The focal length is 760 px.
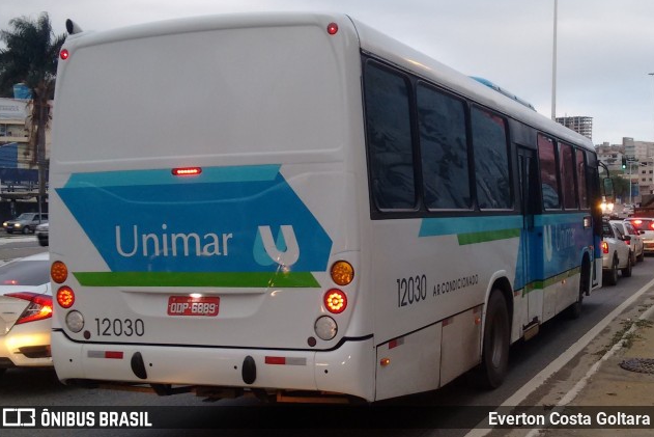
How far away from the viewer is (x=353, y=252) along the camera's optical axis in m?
5.04

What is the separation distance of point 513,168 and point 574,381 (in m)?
2.48

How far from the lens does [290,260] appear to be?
5168 millimetres

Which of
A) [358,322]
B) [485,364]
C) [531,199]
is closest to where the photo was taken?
[358,322]

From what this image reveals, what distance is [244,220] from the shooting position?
17.4 ft

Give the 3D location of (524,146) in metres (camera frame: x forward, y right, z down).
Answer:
(9.34, 2.45, -0.88)

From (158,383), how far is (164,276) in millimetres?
789

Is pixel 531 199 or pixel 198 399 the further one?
pixel 531 199

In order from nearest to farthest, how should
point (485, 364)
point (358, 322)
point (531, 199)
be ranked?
point (358, 322)
point (485, 364)
point (531, 199)

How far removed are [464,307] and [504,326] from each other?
1465mm

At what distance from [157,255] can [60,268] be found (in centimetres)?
90

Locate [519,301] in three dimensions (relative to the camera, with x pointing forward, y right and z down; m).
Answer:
(8.90, 2.27, 0.98)

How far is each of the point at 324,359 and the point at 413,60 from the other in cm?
261

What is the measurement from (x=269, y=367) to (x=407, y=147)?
2.04 m

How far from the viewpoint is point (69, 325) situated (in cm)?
579

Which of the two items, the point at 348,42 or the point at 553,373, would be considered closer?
the point at 348,42

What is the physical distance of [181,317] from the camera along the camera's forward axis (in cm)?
543

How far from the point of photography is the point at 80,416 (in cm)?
731

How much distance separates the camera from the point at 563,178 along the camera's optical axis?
11.3m

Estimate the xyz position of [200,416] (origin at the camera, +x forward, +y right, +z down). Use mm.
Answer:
(7213, -1207, 1890)

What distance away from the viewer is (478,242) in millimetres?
7415

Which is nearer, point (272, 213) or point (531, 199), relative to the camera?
point (272, 213)

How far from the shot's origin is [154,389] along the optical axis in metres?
5.72
